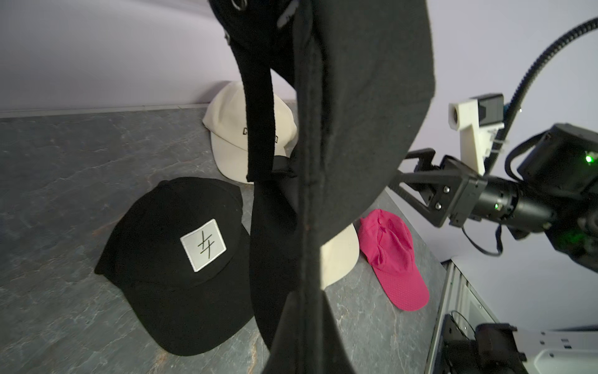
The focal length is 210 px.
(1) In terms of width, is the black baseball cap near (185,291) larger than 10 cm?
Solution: yes
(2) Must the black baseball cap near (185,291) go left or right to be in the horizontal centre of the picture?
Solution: right
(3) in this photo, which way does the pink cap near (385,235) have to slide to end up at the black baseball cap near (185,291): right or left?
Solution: left
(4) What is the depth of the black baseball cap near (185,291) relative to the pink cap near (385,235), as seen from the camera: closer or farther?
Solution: closer
